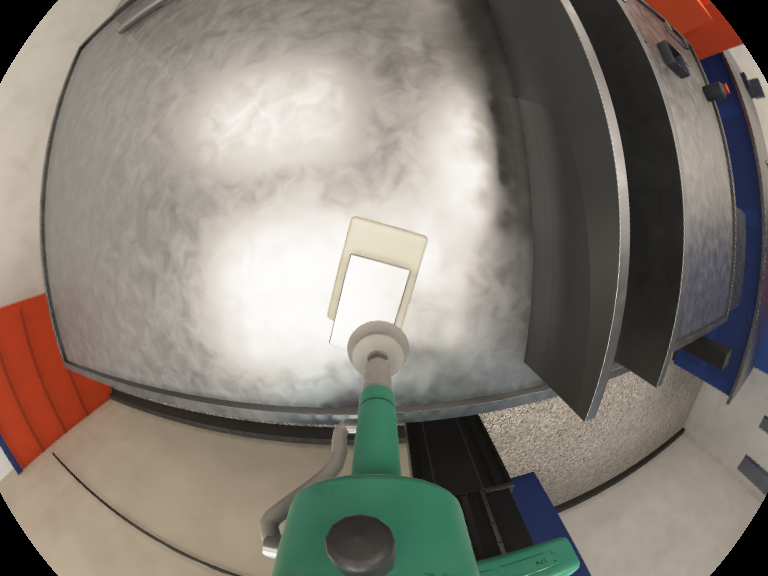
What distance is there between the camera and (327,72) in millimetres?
373

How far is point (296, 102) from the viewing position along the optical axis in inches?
15.16

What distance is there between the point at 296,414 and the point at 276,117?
0.589m

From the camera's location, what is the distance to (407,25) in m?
0.347

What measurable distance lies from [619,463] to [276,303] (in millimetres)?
4088

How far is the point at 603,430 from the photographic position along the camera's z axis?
162.0 centimetres

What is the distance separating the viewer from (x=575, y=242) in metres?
0.315

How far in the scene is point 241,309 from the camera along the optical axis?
1.514ft

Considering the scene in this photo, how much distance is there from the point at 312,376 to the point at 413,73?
2.045 ft

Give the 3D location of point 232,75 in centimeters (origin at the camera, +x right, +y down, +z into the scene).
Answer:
(-32.3, -45.3, 36.2)

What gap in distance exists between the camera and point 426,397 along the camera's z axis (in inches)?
19.77

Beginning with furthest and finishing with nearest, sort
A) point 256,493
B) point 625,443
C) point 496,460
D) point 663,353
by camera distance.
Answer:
point 625,443 > point 256,493 > point 496,460 > point 663,353

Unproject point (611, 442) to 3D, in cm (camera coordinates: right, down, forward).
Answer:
(241.0, 163.6, 167.7)

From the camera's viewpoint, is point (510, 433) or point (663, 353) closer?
point (663, 353)

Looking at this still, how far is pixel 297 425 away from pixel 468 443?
1220mm

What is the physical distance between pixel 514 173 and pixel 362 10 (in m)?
0.488

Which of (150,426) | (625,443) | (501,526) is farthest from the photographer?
(625,443)

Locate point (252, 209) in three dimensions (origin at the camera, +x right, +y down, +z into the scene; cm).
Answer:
(-24.1, -14.4, 42.5)

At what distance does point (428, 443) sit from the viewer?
2.412 feet

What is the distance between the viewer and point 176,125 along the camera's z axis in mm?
378

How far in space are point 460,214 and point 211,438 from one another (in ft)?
6.415

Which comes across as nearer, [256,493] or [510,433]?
[256,493]

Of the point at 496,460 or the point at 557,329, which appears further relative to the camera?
the point at 496,460
